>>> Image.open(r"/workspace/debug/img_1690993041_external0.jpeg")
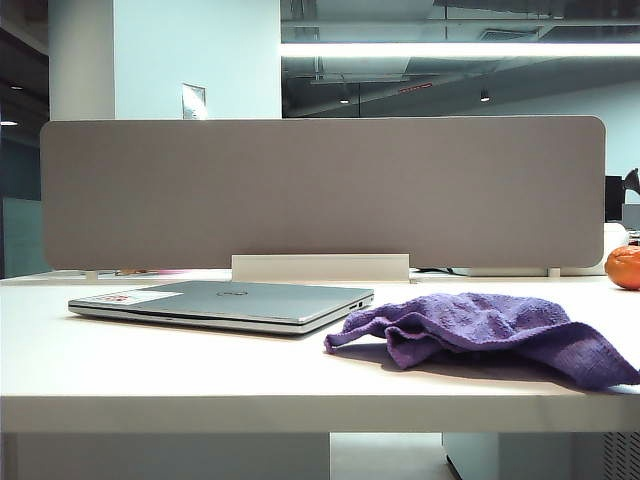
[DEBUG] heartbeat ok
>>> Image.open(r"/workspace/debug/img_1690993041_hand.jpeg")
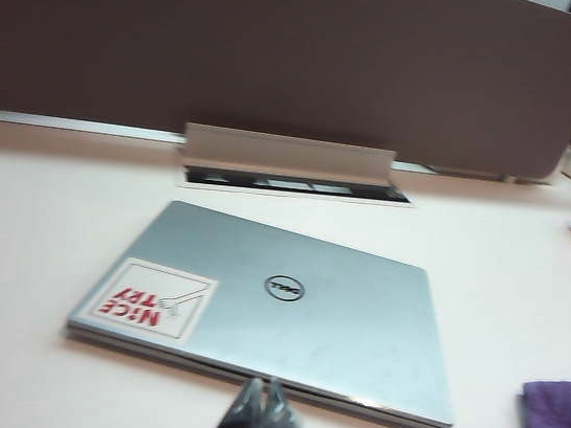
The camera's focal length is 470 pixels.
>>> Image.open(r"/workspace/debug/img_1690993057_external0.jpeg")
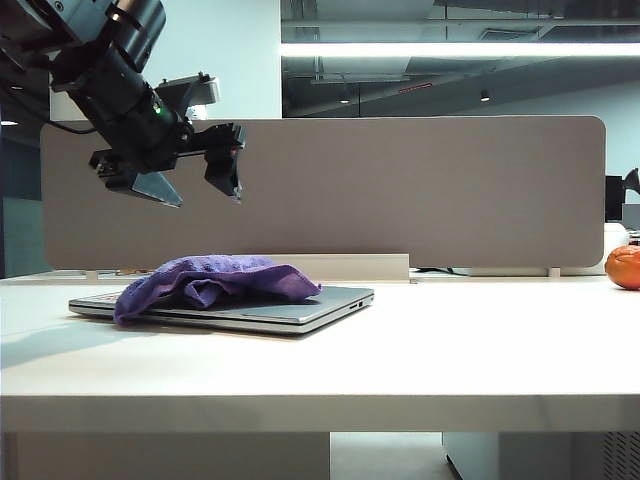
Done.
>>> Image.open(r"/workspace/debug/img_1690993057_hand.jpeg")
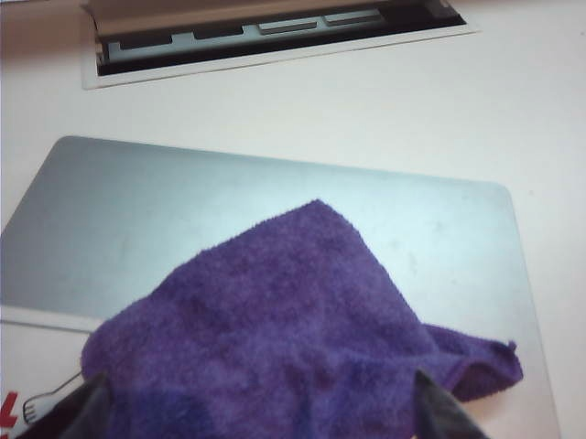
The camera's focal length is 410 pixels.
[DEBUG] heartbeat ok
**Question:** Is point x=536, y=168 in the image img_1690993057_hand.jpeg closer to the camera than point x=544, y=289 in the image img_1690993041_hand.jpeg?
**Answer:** Yes.

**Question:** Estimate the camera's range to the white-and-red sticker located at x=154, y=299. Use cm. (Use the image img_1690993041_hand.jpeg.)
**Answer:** 43.4

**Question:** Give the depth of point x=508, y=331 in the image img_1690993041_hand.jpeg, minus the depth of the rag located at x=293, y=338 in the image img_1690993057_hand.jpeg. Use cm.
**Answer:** 36.7

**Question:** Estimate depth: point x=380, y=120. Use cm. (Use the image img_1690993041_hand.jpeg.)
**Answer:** 86.0

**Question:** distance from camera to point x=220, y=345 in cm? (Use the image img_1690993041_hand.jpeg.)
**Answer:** 40.3

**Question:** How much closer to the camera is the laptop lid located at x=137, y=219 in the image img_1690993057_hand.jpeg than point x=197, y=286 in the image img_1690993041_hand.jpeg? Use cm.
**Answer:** 19.5

